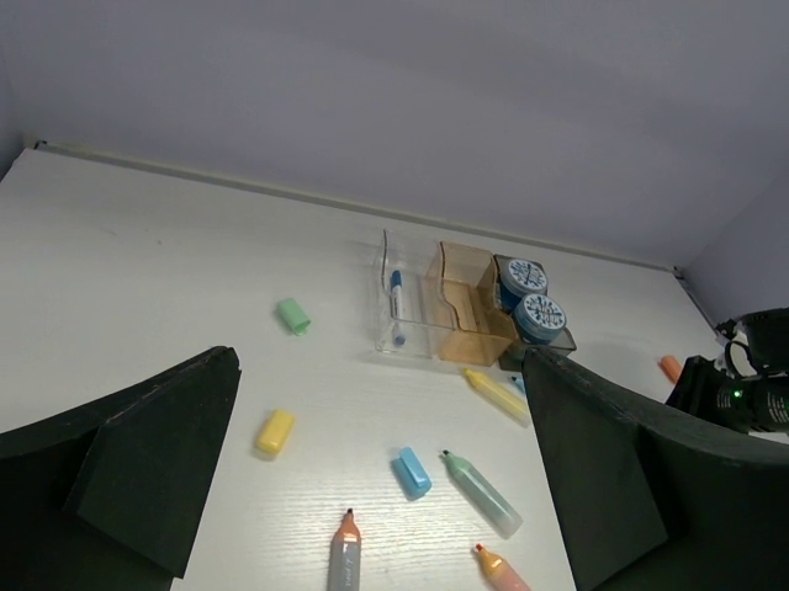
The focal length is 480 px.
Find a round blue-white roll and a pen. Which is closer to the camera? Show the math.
Round blue-white roll: at (540, 319), depth ≈ 60.2 cm
Pen: at (347, 544), depth ≈ 40.8 cm
Compare the depths: 40.8 < 60.2
Closer: pen
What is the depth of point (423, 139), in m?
0.723
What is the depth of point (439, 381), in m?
0.576
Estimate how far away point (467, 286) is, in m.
0.713
